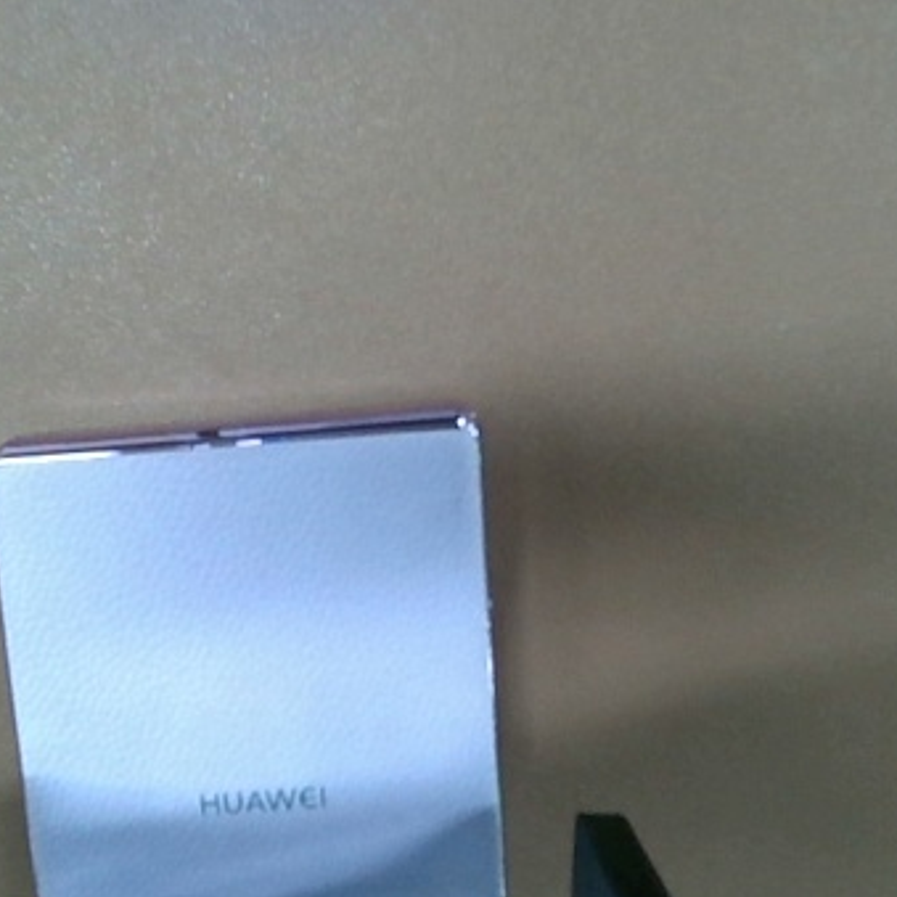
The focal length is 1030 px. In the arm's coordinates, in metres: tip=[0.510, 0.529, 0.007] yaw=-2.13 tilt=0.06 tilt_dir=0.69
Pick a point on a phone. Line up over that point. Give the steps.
Phone: pixel (250, 691)
Going straight down, the gripper lands at: (283, 839)
Error right in the image ≈ -0.004 m
Error up in the image ≈ 0.027 m
Image right, in the arm's axes = (cos(yaw), sin(yaw)) = (cos(-2.13), sin(-2.13)) = (-0.531, -0.848)
Image up, in the arm's axes = (-sin(yaw), cos(yaw)) = (0.848, -0.531)
Move = error right × image right + error up × image up = -0.004 × (-0.531, -0.848) + 0.027 × (0.848, -0.531) = (0.025, -0.011) m
Target = tip + move = (0.510, 0.529) + (0.025, -0.011) = (0.535, 0.518) m
Distance to move = √(0.025² + (-0.011)²) = 0.027 m
Lined up to begin with (within 0.02 m)? 0.027 ≥ 0.02, so no
